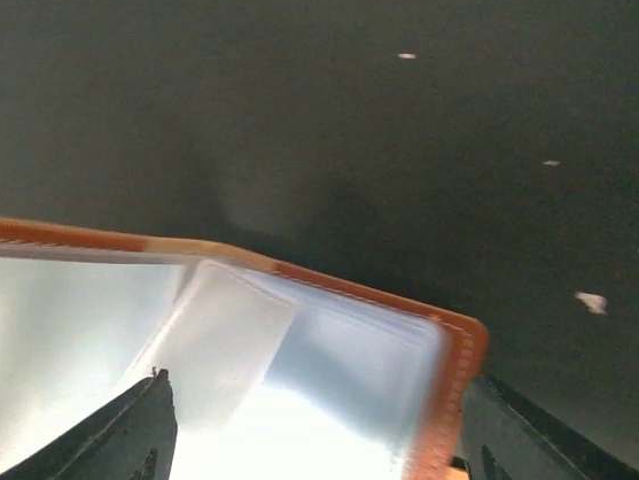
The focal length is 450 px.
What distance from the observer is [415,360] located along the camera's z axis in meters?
0.110

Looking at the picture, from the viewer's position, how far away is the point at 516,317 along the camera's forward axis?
0.119 metres

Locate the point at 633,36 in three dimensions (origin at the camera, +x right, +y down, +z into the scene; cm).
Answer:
(7.7, -5.0, 11.1)

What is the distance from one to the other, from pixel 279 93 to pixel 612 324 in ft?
0.354

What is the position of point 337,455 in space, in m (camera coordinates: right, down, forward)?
(0.005, 0.056, 0.116)

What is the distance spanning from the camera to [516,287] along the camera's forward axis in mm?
119

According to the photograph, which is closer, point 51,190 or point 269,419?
point 269,419

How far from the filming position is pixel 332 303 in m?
0.118

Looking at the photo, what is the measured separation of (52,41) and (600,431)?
20.0cm

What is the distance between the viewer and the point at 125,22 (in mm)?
140

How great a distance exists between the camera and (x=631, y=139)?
0.368 feet

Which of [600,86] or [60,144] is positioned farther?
[60,144]

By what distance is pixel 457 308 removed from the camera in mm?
122

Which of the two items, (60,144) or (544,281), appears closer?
(544,281)

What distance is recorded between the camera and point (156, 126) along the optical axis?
139mm

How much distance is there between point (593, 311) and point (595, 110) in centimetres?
5.1

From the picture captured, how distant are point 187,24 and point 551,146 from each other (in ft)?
0.360

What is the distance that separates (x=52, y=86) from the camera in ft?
0.480

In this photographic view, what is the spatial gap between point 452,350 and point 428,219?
3.5cm

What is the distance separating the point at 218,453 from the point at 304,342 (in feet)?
0.138

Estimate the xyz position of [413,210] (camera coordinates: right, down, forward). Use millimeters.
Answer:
(26, -8, 124)
